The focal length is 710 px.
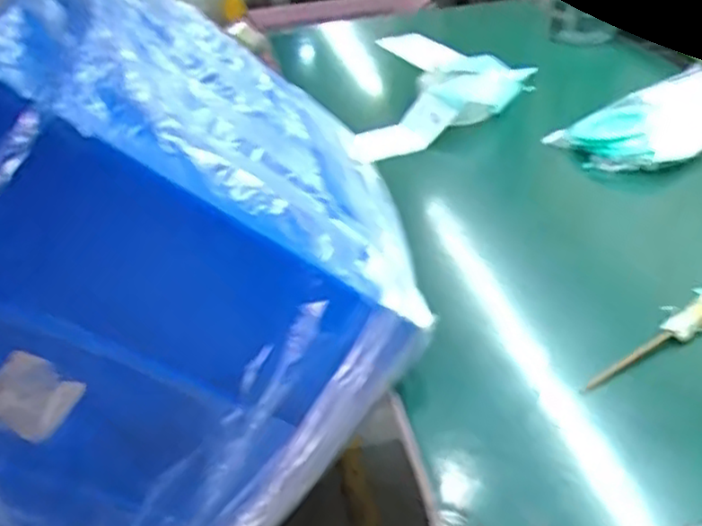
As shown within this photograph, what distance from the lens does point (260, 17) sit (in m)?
2.163

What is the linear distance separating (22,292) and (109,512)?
22.1 cm

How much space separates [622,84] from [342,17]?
1.282 meters

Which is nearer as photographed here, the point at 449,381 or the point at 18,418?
the point at 18,418

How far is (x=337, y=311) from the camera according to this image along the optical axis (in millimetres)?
522

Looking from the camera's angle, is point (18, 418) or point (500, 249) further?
point (500, 249)

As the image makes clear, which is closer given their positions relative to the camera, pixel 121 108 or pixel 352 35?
pixel 121 108

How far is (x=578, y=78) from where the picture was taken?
1248 millimetres

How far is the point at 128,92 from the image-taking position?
1.536ft

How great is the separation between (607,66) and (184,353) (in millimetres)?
994

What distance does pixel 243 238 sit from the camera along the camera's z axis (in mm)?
508

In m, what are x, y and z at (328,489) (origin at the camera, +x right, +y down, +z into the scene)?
(-0.041, 0.406, 1.269)

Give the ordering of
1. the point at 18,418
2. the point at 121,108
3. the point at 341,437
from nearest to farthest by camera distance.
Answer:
the point at 121,108
the point at 18,418
the point at 341,437

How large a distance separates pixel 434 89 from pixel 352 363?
57.4 centimetres

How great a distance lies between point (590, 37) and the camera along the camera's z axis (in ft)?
4.055

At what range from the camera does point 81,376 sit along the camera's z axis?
20.47 inches

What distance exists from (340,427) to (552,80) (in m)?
0.915

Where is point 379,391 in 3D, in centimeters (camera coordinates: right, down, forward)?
(2.2, 10.2, 56.3)

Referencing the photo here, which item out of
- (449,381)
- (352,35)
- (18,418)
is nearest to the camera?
(18,418)

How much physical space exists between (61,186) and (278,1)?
6.425 ft

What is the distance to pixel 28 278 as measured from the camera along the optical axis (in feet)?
1.529

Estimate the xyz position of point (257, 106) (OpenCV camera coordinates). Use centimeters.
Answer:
(-10.5, -17.5, 79.1)

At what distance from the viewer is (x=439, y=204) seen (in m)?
1.373
